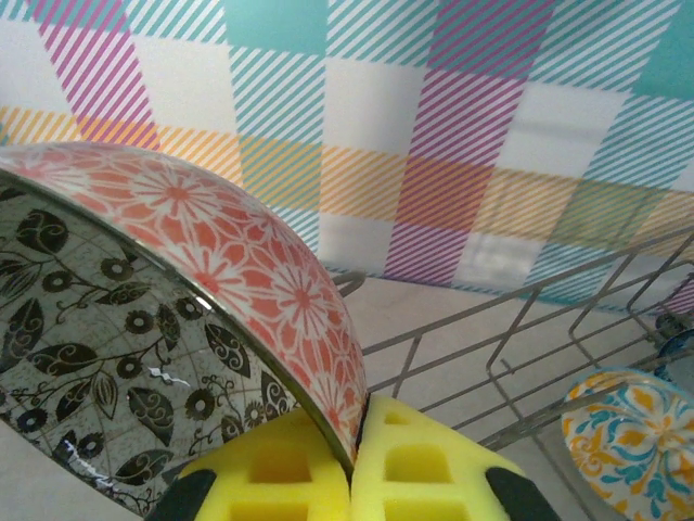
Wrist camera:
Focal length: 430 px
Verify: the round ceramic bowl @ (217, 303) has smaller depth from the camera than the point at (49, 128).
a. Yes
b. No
a. Yes
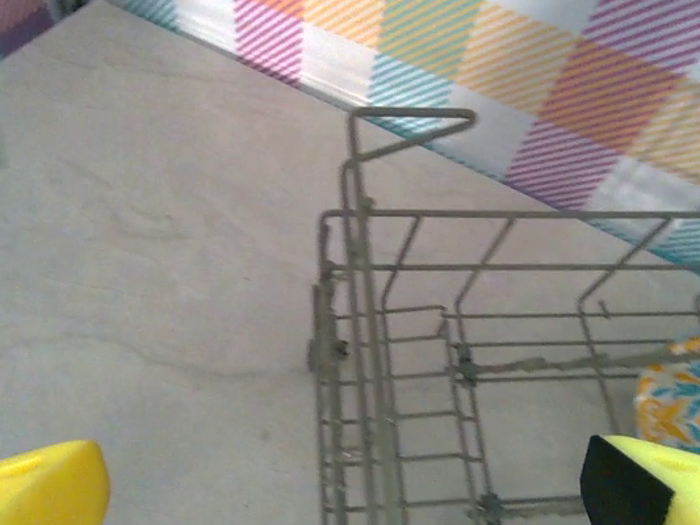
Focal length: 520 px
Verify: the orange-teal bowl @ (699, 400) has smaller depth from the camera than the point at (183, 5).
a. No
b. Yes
b. Yes
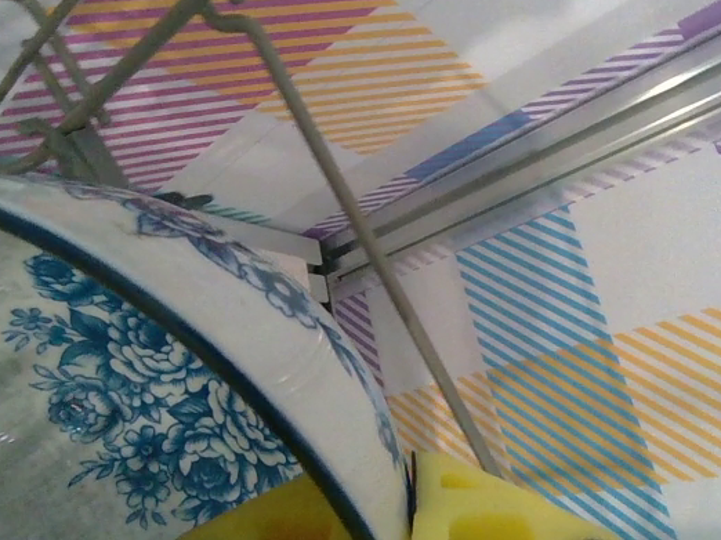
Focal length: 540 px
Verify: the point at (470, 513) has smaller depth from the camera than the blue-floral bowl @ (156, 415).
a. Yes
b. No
a. Yes
